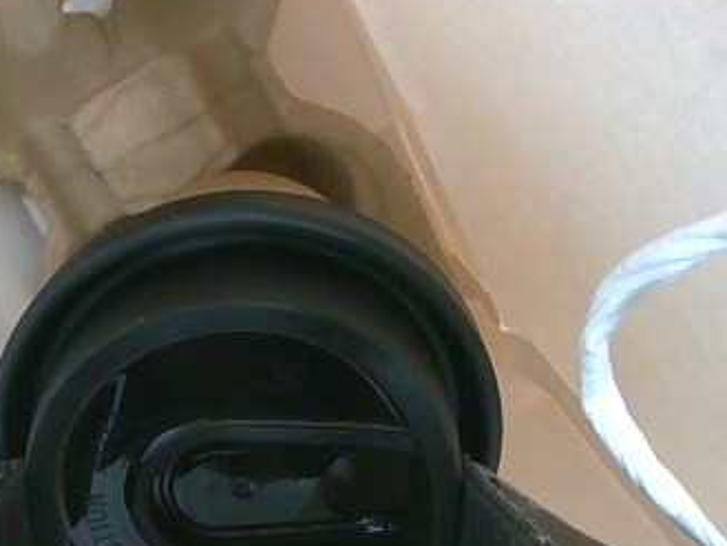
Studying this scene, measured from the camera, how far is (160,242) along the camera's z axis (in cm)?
12.6

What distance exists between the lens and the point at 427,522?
0.127 m

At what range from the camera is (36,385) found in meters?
0.130

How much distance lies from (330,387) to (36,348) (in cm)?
4.6

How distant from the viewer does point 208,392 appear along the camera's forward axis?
12.3 cm

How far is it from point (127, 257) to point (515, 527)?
0.066 meters

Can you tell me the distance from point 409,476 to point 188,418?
0.034m

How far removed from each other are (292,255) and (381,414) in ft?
0.087

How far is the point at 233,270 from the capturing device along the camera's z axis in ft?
0.401

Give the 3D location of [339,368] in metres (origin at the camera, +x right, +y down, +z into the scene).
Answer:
(-0.004, 0.014, 0.125)

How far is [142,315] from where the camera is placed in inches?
4.52

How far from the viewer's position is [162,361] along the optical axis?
121 mm

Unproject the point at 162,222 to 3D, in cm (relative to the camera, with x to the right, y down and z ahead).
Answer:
(-2.9, -0.7, 12.6)

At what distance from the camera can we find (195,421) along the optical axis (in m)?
0.123

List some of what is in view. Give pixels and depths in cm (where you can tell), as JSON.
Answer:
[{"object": "moulded cardboard carrier", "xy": [36, 12]}, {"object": "takeout coffee", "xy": [244, 483], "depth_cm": 12.7}]
